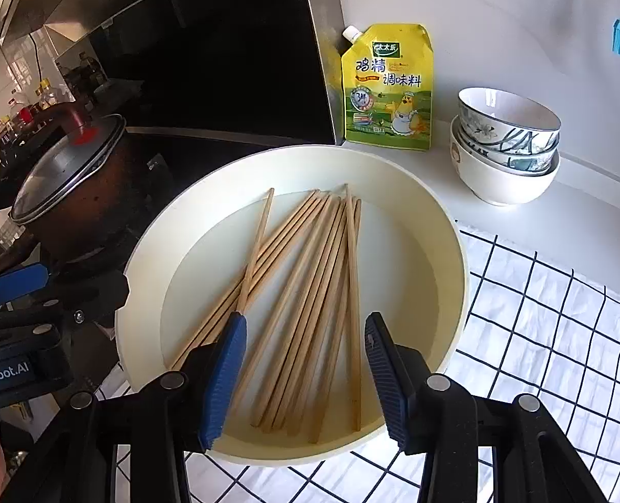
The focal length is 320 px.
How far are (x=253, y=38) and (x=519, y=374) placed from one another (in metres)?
0.47

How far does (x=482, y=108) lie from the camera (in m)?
0.28

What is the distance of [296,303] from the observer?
0.27m

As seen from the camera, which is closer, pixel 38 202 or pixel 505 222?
pixel 38 202

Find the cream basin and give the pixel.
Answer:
[452, 259]

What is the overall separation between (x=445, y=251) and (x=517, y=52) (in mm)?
269

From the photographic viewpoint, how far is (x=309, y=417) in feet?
0.68

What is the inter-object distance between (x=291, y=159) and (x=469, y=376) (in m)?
0.27

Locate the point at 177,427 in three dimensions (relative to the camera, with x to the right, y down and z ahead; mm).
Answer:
(-32, 43, 63)

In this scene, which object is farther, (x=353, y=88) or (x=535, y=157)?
(x=353, y=88)

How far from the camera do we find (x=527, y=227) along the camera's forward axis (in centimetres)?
30.1

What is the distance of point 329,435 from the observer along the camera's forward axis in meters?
0.20

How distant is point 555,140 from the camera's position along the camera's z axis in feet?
0.73

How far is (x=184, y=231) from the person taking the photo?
0.32m

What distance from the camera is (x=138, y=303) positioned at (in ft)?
0.85

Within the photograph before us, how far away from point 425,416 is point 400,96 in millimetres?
395

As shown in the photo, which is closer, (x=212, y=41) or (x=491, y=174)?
(x=491, y=174)

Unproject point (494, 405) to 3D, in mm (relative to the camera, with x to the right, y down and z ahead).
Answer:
(51, 42, 68)
